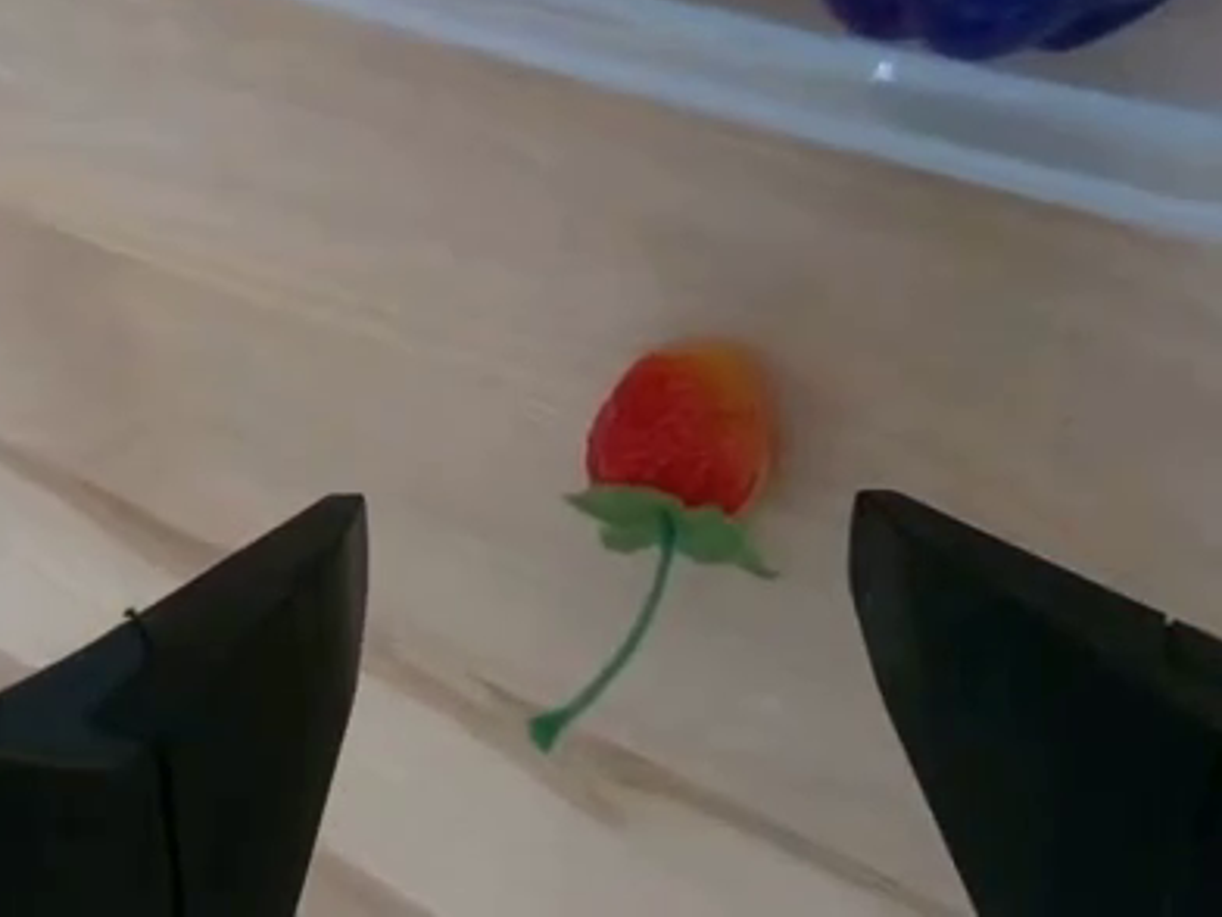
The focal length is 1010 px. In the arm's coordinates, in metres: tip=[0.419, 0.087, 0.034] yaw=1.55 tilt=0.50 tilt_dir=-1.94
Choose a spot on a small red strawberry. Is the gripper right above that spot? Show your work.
Small red strawberry: pixel (684, 428)
Going straight down, the gripper lands at: (661, 485)
Offset right in the image ≈ 0.002 m
Offset up in the image ≈ 0.006 m
Image right, in the arm's axes = (cos(yaw), sin(yaw)) = (cos(1.55), sin(1.55)) = (0.021, 1.000)
Image up, in the arm's axes = (-sin(yaw), cos(yaw)) = (-1.000, 0.021)
Move = offset right · image right + offset up · image up = 0.002 · (0.021, 1.000) + 0.006 · (-1.000, 0.021) = (-0.006, 0.002) m
New position = tip + move = (0.419, 0.087) + (-0.006, 0.002) = (0.413, 0.089) m
Distance to move = √((-0.006)² + 0.002²) = 0.006 m
Lined up (within 0.02 m)? 0.006 < 0.02, so yes
